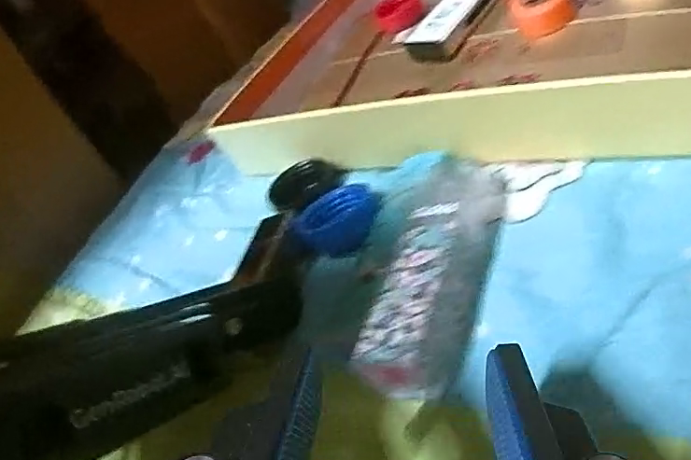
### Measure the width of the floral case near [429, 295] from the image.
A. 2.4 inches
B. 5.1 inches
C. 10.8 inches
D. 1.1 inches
D.

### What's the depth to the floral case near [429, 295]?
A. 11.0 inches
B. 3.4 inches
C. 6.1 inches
C.

